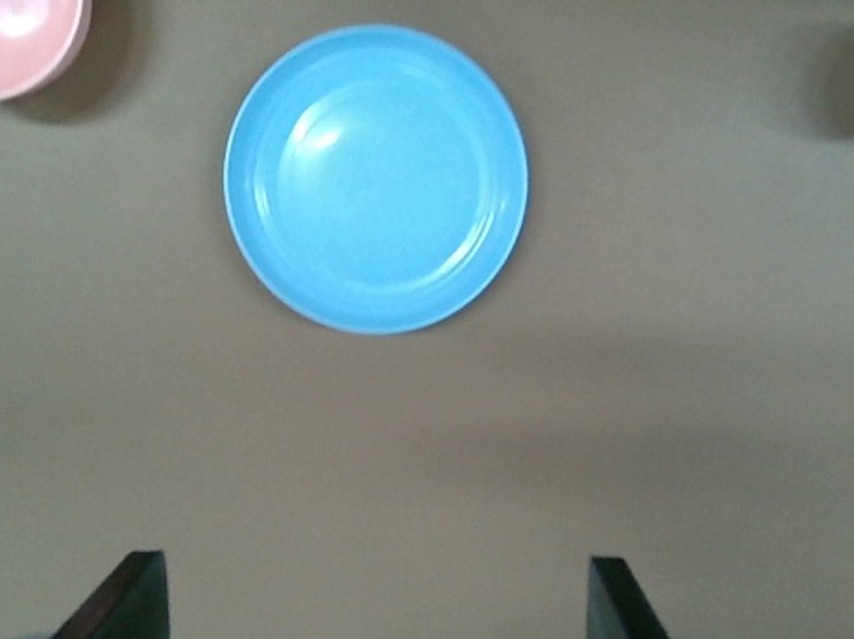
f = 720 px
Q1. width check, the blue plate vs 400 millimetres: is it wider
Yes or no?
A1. no

